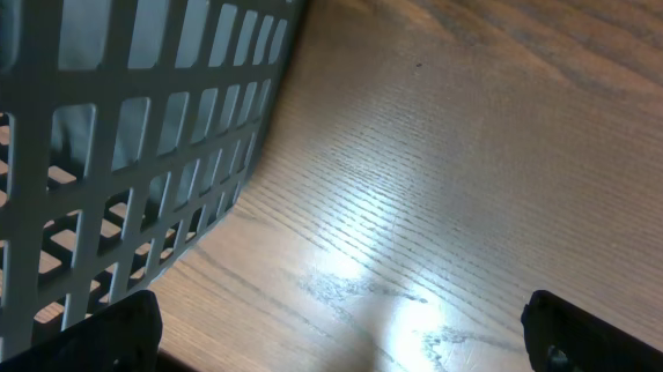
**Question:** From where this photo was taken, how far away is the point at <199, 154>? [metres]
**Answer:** 0.181

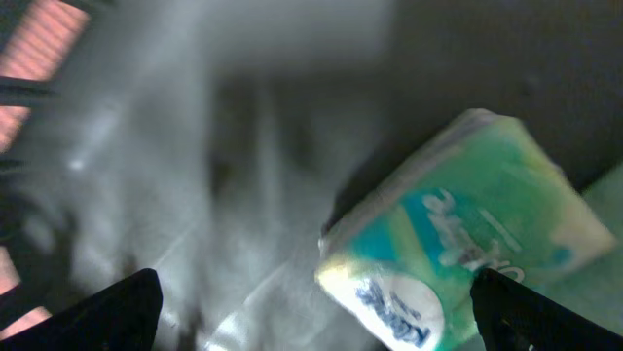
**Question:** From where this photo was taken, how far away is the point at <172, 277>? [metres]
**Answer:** 0.132

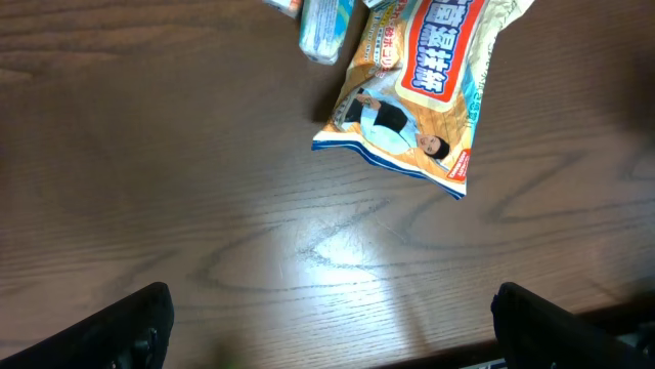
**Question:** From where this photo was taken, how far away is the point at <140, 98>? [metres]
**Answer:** 0.288

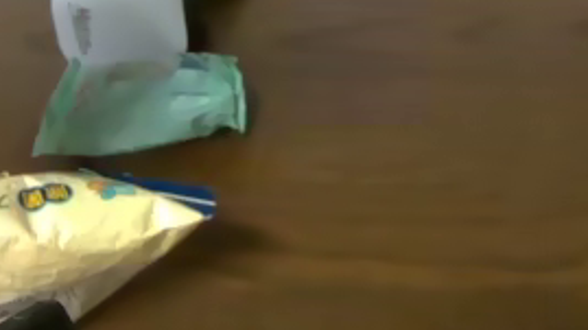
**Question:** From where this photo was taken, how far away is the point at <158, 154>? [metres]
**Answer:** 0.432

